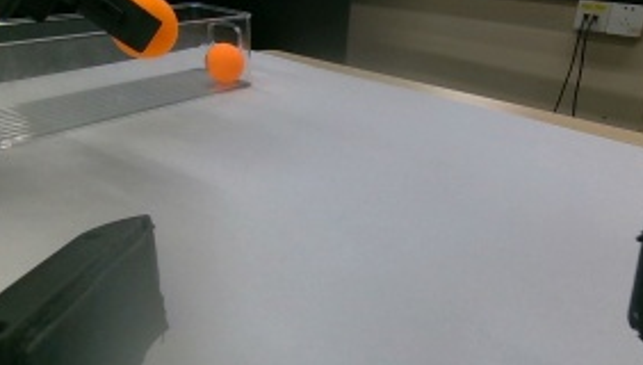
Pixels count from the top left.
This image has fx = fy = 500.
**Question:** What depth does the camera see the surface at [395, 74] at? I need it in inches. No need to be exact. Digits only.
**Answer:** 73

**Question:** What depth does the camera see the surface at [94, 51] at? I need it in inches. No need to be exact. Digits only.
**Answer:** 16

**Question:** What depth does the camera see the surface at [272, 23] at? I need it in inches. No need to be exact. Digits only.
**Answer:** 43

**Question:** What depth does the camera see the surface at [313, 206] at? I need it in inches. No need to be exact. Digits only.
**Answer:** 12

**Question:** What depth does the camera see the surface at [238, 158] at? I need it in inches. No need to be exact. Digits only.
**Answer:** 14

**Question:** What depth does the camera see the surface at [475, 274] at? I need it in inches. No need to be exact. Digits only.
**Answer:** 9

